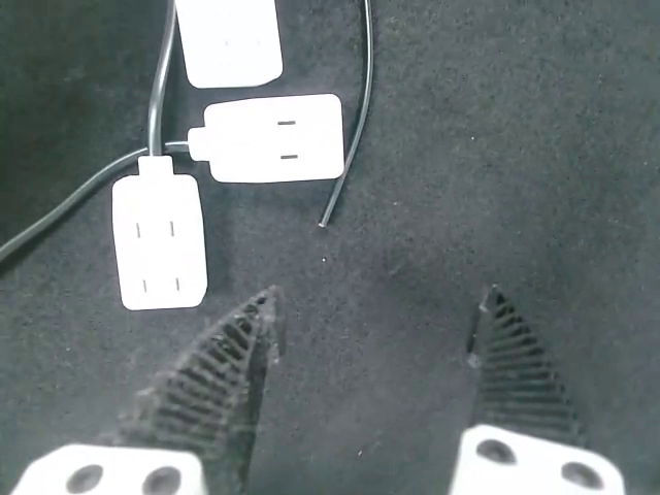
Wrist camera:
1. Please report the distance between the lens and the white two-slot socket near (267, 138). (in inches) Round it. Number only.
7
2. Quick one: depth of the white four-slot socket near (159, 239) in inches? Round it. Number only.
7
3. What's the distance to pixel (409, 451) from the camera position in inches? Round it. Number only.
9
